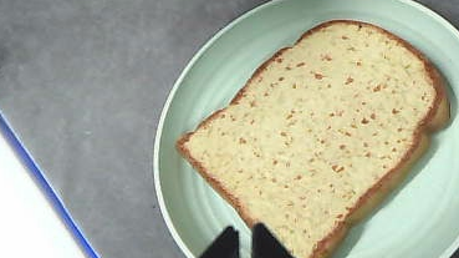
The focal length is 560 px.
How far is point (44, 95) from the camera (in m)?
0.446
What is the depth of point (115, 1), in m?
0.467
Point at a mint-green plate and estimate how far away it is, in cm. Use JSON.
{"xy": [388, 252], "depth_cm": 30.0}
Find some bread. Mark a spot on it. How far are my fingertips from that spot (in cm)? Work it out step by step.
Where the fingertips would meet: pixel (247, 241), depth ≈ 12.3 cm
Bread: pixel (327, 126), depth ≈ 32.1 cm
Ahead = object depth - fingertip depth = 32.1 - 12.3 = 19.8 cm
Right of the fingertips ≈ 4.8 cm
Down from the fingertips ≈ -1.8 cm
Straight-line distance = √(ahead² + right² + down²) = √(19.8² + 4.8² + (-1.8)²) = 20.5 cm
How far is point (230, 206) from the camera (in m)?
0.334
